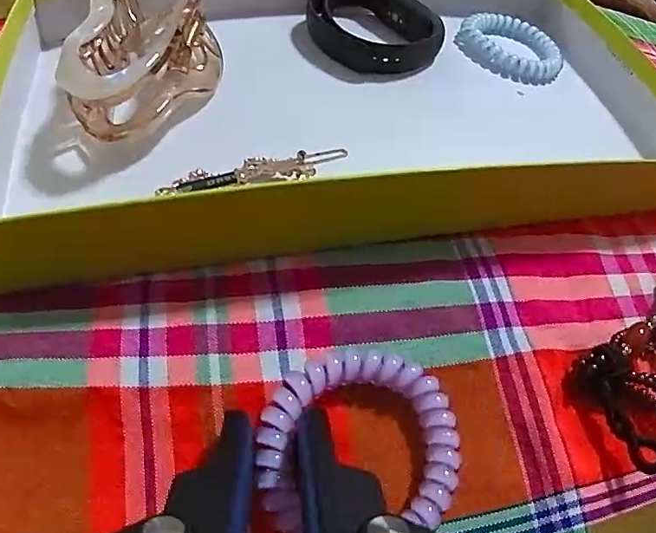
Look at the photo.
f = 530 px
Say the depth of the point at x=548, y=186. 157 millimetres
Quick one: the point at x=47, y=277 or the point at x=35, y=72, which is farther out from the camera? the point at x=35, y=72
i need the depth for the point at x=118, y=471 114 millimetres
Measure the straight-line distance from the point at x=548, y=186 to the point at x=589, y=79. 132 millimetres
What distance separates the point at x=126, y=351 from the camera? 131 millimetres
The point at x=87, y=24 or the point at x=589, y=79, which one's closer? the point at x=87, y=24
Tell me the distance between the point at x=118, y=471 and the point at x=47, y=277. 58 millimetres
